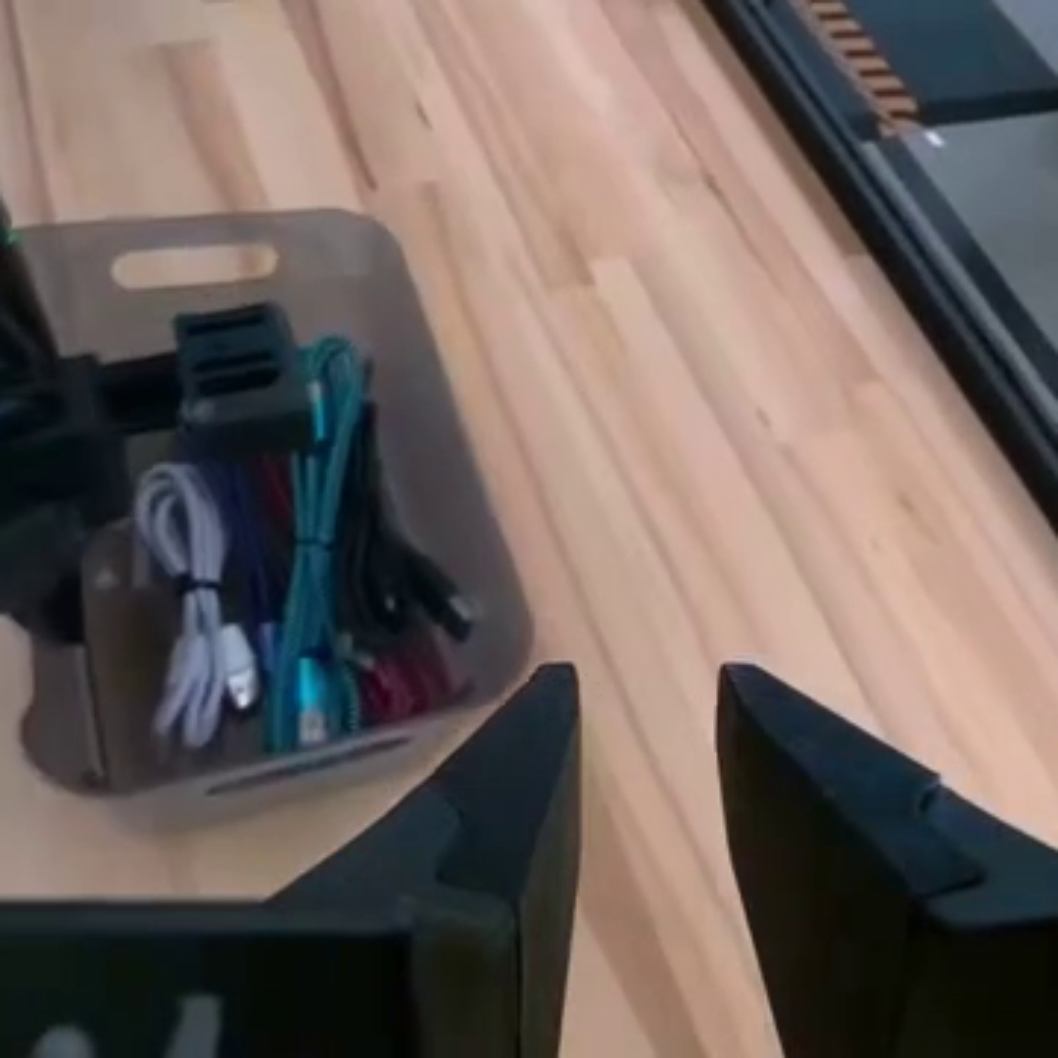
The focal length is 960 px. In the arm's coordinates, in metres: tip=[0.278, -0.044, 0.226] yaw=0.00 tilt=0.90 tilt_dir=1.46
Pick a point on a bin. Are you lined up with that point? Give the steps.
Bin: pixel (139, 265)
Spot straight below the gripper: (495, 962)
Gap right in the picture ≈ -0.172 m
Gap up in the picture ≈ 0.281 m
Picture right, in the arm's axes = (cos(yaw), sin(yaw)) = (cos(0.00), sin(0.00)) = (1.000, 0.000)
Picture up, in the arm's axes = (-sin(yaw), cos(yaw)) = (0.000, 1.000)
Move = gap right · picture right + gap up · picture up = -0.172 · (1.000, 0.000) + 0.281 · (0.000, 1.000) = (-0.172, 0.281) m
Target = tip + move = (0.278, -0.044) + (-0.172, 0.281) = (0.106, 0.237) m
Distance to move = √((-0.172)² + 0.281²) = 0.329 m
Lined up (within 0.02 m)? 0.329 ≥ 0.02, so no
